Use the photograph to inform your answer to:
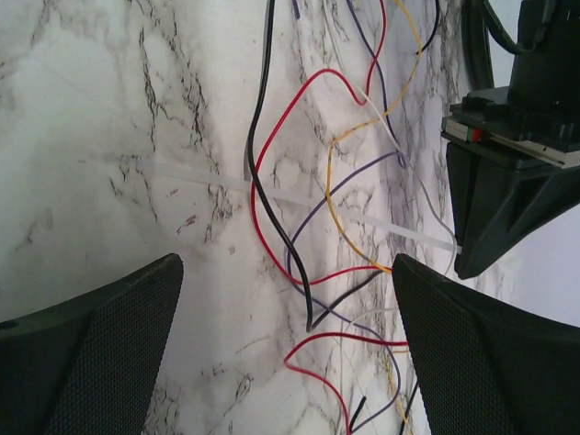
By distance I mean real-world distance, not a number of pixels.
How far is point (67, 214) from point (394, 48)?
26.5 centimetres

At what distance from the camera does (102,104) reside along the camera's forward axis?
5.18 inches

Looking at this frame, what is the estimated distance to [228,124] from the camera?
0.172m

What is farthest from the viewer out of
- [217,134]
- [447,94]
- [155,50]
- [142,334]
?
[447,94]

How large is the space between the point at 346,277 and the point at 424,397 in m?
0.130

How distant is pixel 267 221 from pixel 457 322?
0.116m

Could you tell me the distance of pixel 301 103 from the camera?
0.687 feet

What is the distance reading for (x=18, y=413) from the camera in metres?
0.065

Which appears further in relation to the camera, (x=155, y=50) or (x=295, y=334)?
(x=295, y=334)

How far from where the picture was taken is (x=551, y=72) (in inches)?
6.25

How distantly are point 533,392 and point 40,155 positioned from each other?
5.77 inches

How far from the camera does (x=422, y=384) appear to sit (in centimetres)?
11.7

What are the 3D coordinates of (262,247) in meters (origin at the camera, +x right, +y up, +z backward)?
(-0.014, -0.016, -0.189)

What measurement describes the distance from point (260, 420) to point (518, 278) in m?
0.592

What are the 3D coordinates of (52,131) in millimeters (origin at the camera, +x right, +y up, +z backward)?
(-79, 29, -120)

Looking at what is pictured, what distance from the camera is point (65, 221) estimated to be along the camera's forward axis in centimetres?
12.4

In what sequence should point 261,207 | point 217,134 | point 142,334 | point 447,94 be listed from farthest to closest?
point 447,94 → point 261,207 → point 217,134 → point 142,334

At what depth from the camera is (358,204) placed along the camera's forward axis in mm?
253

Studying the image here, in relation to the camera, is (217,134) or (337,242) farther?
(337,242)

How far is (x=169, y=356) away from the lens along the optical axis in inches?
5.97

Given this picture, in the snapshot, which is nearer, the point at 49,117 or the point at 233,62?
the point at 49,117

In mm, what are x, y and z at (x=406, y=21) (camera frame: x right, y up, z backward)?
(98, 164, -300)

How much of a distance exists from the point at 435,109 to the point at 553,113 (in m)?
0.198
